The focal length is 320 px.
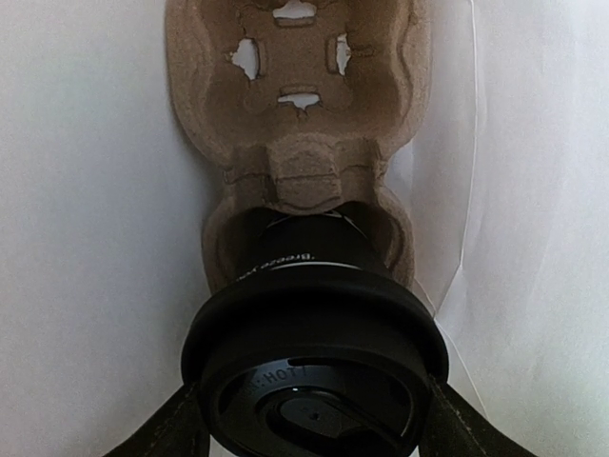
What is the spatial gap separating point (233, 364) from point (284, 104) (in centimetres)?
12.4

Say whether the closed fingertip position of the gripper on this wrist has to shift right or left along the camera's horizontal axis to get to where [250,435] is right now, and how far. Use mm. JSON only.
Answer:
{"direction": "left", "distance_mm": 19}

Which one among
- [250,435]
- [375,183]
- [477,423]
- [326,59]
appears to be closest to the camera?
[477,423]

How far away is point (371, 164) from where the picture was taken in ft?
0.41

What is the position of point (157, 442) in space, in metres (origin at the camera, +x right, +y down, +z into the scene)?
(-0.034, 0.048, 0.055)

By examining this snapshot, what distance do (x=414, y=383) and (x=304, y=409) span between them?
31mm

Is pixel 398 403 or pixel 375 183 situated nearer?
pixel 398 403

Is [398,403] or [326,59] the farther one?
[326,59]

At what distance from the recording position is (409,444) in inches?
3.07

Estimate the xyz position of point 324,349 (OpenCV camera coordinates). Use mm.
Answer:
(3, 27, 68)

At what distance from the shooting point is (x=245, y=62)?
143 millimetres

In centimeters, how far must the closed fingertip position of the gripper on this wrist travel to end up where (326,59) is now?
15.0

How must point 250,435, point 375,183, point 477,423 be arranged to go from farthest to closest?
point 375,183, point 250,435, point 477,423

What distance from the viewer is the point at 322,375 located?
0.07 meters

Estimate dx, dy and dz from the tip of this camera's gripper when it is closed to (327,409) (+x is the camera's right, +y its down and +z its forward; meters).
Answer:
(0.003, -0.004, -0.013)

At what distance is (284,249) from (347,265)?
2.2 centimetres

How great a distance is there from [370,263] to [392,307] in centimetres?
2.2

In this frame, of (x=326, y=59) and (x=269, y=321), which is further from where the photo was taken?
(x=326, y=59)

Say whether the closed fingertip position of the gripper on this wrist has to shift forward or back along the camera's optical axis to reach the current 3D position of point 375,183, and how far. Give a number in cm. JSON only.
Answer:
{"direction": "forward", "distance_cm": 3.2}

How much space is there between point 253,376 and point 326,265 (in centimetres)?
3.4

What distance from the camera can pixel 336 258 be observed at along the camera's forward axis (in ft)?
0.30

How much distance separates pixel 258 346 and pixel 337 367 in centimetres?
2.0

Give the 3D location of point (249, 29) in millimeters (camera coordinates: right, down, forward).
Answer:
(-29, -97, 137)

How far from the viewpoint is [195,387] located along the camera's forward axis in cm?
7.6

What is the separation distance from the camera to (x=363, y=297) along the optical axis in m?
0.08

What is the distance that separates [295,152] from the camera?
0.380 ft

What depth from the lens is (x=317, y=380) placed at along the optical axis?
7.4cm
